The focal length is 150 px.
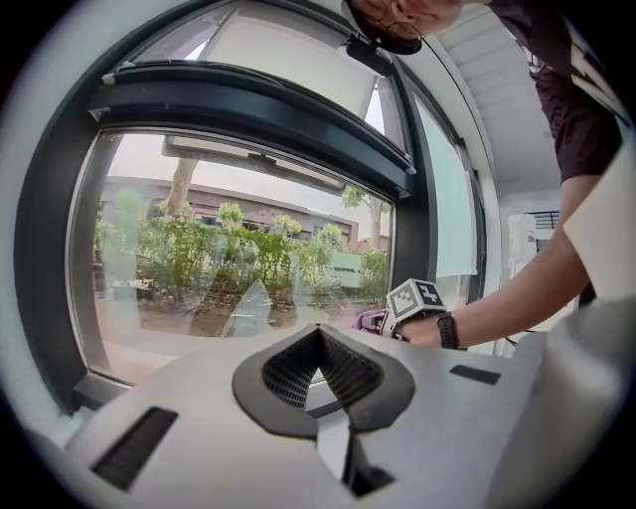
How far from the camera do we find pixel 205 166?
0.789ft

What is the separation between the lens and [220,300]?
0.259 m

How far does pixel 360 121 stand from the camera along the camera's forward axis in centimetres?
27.0

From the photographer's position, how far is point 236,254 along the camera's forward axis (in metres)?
0.274

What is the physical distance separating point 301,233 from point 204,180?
9.27 inches

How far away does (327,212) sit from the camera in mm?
363

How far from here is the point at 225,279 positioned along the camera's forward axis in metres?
0.265

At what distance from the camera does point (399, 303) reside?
9.16 inches

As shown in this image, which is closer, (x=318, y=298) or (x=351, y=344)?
(x=351, y=344)

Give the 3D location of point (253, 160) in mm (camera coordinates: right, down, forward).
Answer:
(-134, -196, 279)

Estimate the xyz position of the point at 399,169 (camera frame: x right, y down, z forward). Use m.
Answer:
(0.234, -0.231, 0.359)

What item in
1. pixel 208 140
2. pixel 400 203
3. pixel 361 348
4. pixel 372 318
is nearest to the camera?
pixel 361 348

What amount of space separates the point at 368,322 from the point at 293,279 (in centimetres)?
20.5

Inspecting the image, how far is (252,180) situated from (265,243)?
0.137m

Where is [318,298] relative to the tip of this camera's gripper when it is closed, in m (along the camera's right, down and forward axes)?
(-0.003, 0.061, 0.244)

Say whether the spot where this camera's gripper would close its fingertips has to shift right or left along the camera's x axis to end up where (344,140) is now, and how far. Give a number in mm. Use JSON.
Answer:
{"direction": "right", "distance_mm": 50}

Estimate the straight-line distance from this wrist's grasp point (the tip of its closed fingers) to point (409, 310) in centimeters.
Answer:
17.6

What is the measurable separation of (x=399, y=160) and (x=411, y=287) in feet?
1.095

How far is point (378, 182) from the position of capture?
35.7 centimetres

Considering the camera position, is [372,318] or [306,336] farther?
[372,318]

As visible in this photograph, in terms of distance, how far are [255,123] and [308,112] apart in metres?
0.103

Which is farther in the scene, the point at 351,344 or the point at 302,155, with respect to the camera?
the point at 302,155

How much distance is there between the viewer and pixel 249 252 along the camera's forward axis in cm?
28.6

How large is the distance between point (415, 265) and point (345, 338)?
40.1 centimetres

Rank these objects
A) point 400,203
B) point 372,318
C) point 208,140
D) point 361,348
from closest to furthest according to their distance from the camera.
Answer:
1. point 361,348
2. point 208,140
3. point 372,318
4. point 400,203

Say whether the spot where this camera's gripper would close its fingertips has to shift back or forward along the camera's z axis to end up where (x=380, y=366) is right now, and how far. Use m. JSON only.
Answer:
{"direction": "back", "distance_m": 0.056}

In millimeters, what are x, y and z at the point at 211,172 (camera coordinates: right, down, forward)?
(-214, -161, 248)
